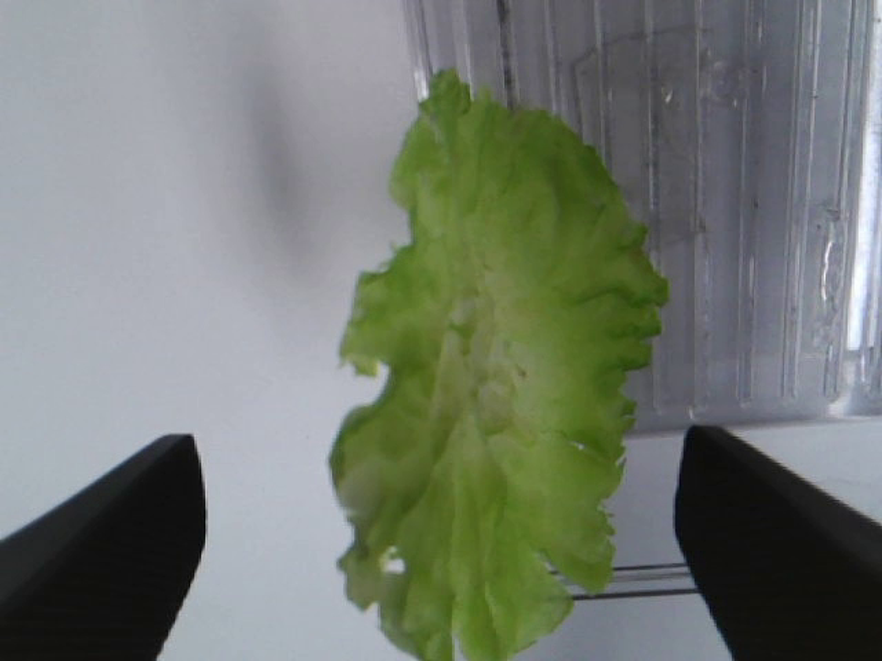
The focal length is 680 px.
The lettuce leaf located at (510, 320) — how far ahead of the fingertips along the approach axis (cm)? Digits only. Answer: 3.7
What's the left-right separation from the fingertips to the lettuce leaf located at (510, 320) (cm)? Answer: right by 1.7
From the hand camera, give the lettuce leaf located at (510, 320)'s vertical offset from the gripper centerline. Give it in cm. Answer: up by 1.5
